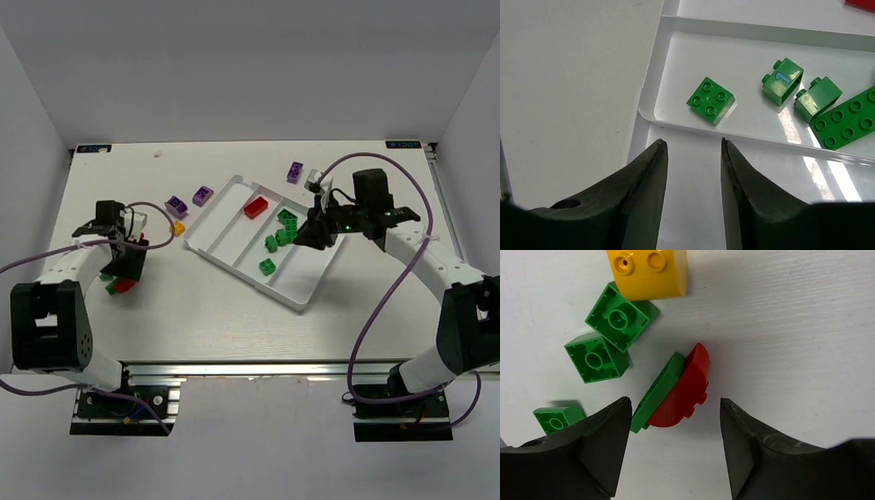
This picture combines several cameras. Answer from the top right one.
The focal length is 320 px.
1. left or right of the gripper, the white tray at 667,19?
I'm going with left.
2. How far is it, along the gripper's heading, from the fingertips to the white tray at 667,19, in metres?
0.186 meters in the pointing direction.
